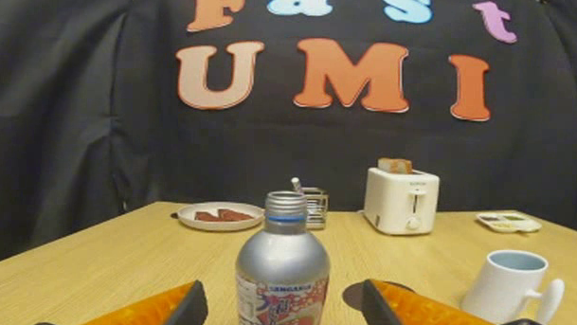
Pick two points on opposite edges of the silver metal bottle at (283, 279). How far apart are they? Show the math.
True size ≈ 5.2 cm
Edge pixels: (236, 279), (329, 279)
Size in the image = 329 - 236 = 93 px
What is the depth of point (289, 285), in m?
0.16
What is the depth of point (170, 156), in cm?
96.0
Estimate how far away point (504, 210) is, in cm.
82.7
